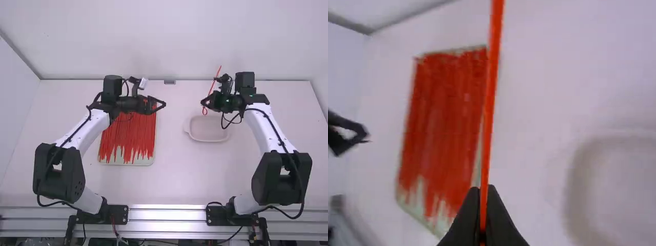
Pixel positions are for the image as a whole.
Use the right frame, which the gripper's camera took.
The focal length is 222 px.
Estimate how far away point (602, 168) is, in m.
0.260
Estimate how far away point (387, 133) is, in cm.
64.3
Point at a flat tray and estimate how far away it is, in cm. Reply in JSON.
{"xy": [445, 142], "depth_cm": 44.9}
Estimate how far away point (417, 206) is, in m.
0.500
